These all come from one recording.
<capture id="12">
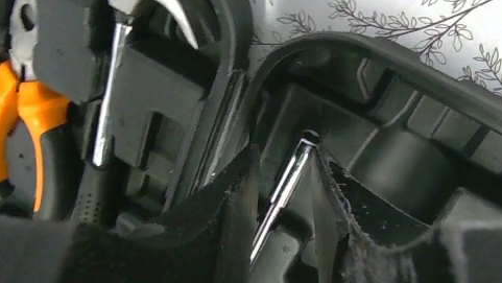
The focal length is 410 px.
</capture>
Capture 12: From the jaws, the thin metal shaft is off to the left as seen in the photo.
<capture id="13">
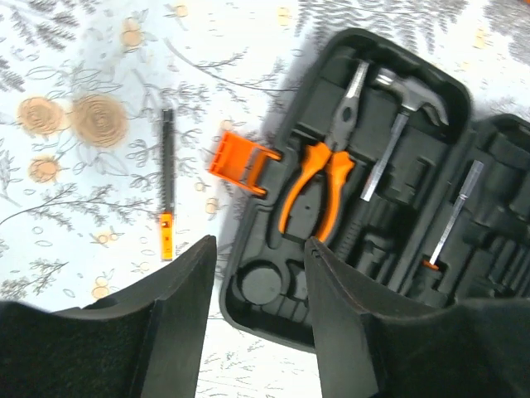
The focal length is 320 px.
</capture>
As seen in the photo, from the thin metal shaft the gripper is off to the left.
